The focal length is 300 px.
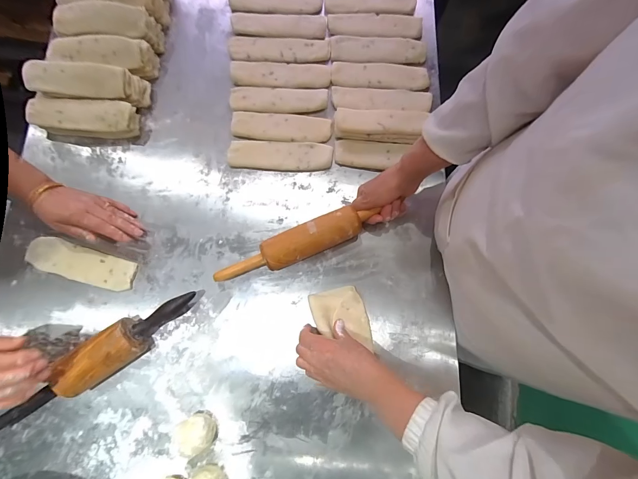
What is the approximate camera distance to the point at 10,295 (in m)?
0.536

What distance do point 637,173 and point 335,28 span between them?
0.643m

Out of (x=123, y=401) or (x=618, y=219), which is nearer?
(x=618, y=219)

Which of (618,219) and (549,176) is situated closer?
(618,219)

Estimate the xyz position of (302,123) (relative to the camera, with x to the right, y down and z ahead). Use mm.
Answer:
(-31, -226, 591)

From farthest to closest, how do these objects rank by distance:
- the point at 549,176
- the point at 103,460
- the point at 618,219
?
the point at 103,460, the point at 549,176, the point at 618,219

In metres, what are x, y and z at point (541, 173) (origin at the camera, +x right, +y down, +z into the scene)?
(0.159, -0.047, 0.217)

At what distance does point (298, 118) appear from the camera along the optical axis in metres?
0.593

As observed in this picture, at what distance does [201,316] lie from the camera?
20.41 inches

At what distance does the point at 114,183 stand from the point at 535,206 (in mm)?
644

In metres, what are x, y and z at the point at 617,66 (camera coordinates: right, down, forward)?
(0.180, -0.104, 0.183)

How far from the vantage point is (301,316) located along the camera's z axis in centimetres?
51.9

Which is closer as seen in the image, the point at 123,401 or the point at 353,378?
the point at 353,378

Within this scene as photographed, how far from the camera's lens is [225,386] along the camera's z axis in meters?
0.497

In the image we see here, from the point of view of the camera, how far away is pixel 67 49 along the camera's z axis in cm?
57.3

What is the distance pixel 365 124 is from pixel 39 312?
2.156 ft

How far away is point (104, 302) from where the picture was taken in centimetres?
52.0

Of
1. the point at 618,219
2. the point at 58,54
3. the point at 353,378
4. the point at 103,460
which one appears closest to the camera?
the point at 618,219

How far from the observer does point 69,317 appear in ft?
1.698

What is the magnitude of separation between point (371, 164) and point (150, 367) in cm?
52.0

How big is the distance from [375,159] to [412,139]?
3.10 inches

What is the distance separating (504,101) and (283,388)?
1.621 ft

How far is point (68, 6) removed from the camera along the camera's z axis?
1.854 feet
